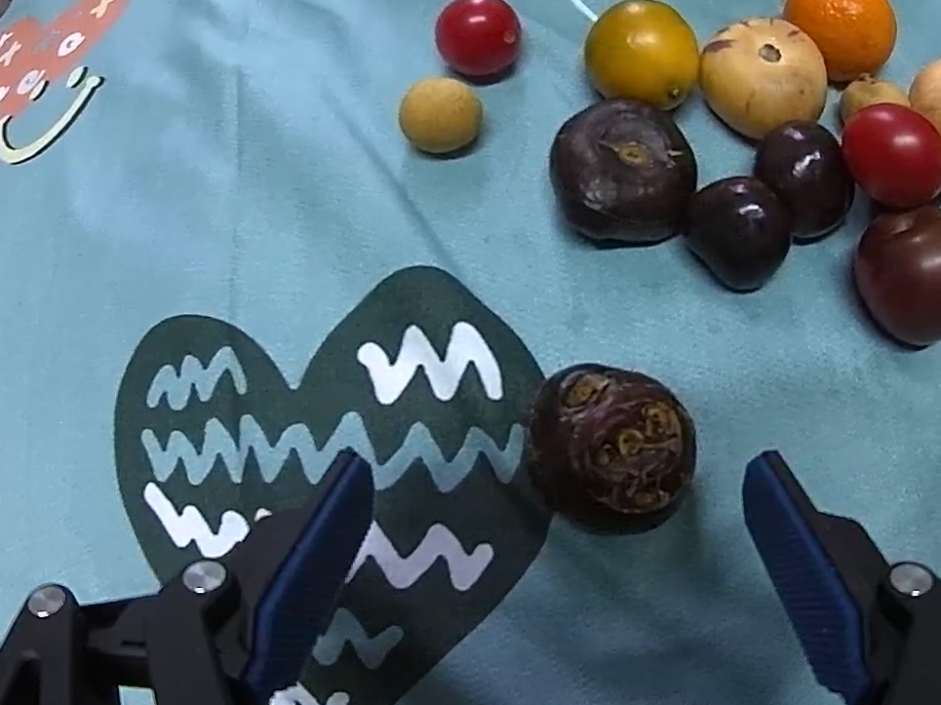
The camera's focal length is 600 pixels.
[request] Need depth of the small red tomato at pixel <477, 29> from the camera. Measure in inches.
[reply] 7.4
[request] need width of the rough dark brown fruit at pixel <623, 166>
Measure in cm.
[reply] 4.3
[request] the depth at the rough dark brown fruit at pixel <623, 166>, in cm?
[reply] 16.5
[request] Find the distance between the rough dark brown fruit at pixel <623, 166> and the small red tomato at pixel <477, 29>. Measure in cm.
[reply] 7.4
